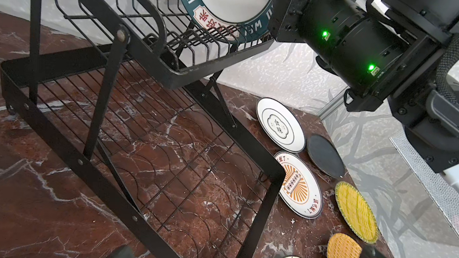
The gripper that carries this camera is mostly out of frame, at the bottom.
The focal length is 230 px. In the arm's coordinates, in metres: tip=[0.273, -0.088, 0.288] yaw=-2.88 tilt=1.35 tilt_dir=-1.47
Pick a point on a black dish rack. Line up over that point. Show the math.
Black dish rack: pixel (131, 162)
Where the gripper would land: below the picture
Error right in the picture ≈ -0.052 m
Error up in the picture ≈ 0.211 m
Picture right, in the arm's axes = (cos(yaw), sin(yaw)) = (cos(-2.88), sin(-2.88)) = (-0.966, -0.259)
Picture up, in the arm's axes = (-sin(yaw), cos(yaw)) = (0.259, -0.966)
Move = error right * picture right + error up * picture up = -0.052 * (-0.966, -0.259) + 0.211 * (0.259, -0.966) = (0.105, -0.190) m
Target = tip + move = (0.273, -0.088) + (0.105, -0.190) = (0.378, -0.278) m
Length of the move = sqrt(0.105^2 + (-0.190)^2) = 0.217 m
Lined up to begin with (within 0.02 m)? 0.217 >= 0.02, so no
